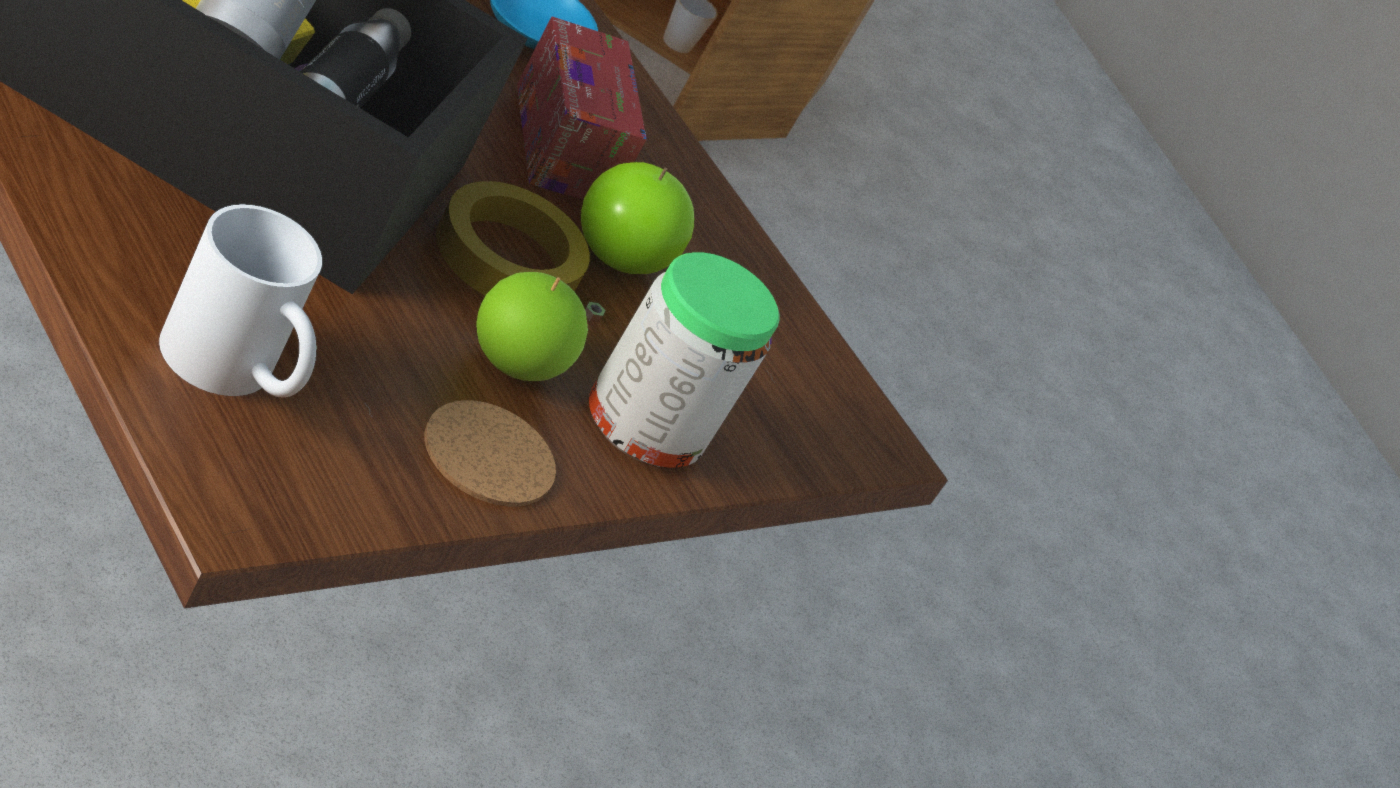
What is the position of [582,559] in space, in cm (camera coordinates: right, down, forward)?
(-13.9, 19.5, 279.2)

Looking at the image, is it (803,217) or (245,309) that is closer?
(245,309)

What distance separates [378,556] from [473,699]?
1174mm

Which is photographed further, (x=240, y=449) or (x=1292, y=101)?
(x=1292, y=101)

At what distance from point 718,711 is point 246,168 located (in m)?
1.318

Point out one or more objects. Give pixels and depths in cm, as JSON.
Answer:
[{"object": "jar", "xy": [684, 360], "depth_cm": 151.2}, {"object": "nut", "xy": [594, 312], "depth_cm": 165.7}]

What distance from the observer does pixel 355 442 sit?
4.790 feet

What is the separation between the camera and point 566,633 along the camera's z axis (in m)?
2.690

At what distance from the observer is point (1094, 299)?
149.28 inches

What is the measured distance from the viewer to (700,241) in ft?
5.893

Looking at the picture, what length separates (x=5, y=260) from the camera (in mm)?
2717

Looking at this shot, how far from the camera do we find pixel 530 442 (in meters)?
1.529

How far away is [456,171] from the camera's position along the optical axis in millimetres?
1705

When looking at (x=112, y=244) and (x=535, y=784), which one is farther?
(x=535, y=784)

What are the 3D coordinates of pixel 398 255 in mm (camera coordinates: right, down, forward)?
(-206, -94, 1615)

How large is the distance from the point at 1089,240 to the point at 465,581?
1616mm

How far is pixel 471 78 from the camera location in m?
1.587

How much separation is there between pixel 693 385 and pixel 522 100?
388mm
